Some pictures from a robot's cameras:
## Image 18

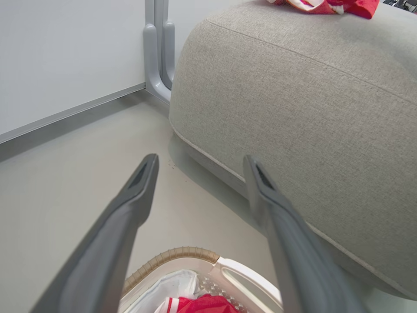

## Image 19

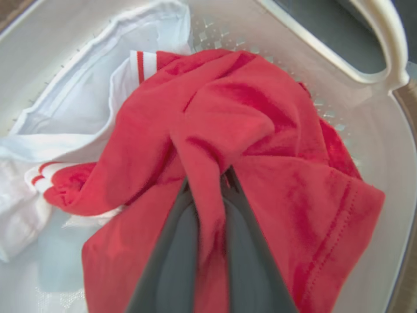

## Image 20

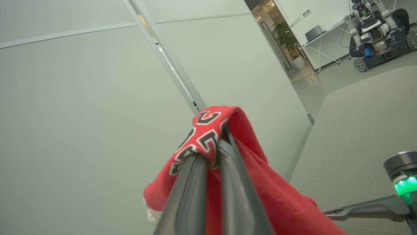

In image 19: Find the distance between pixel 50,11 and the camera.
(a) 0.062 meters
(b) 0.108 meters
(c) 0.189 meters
(b) 0.108 meters
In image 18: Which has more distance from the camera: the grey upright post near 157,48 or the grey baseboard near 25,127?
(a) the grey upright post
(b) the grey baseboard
(a) the grey upright post
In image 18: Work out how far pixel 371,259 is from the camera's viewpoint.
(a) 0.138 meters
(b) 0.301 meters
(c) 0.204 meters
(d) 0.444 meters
(b) 0.301 meters
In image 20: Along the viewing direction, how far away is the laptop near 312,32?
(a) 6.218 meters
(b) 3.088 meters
(b) 3.088 meters
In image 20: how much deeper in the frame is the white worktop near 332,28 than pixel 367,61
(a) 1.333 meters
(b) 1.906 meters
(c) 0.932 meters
(c) 0.932 meters
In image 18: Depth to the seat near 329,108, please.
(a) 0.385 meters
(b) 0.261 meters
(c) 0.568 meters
(b) 0.261 meters
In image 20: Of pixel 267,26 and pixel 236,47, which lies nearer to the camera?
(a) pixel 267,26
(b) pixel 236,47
(b) pixel 236,47
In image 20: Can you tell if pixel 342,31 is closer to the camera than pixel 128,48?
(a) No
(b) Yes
(a) No
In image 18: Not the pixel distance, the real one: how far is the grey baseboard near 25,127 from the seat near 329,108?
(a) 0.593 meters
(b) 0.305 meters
(a) 0.593 meters
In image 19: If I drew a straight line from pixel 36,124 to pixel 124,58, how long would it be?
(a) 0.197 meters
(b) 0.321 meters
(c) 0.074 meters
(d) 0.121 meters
(c) 0.074 meters
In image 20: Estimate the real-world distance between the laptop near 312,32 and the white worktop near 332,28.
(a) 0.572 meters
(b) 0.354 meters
(b) 0.354 meters
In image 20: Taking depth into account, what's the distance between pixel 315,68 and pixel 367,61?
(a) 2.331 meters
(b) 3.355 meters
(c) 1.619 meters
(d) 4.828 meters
(c) 1.619 meters
